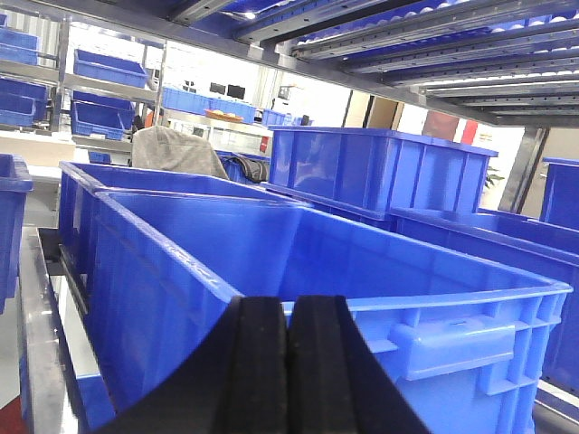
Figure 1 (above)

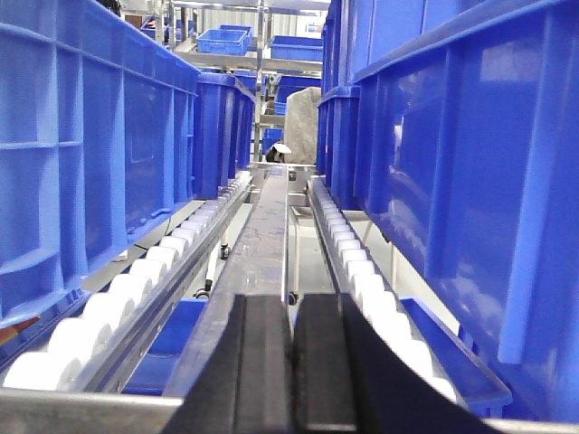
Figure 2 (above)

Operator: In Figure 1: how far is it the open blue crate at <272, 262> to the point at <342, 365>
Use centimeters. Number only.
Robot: 63.9
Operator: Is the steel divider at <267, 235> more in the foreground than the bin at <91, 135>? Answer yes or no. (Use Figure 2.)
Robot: No.
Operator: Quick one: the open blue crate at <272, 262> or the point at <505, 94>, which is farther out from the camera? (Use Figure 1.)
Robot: point at <505, 94>
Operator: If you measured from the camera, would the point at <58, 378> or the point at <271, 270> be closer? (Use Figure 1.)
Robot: point at <58, 378>
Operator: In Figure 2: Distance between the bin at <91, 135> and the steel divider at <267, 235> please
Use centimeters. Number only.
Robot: 15.9
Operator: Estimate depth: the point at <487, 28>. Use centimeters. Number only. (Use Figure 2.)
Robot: 20.6
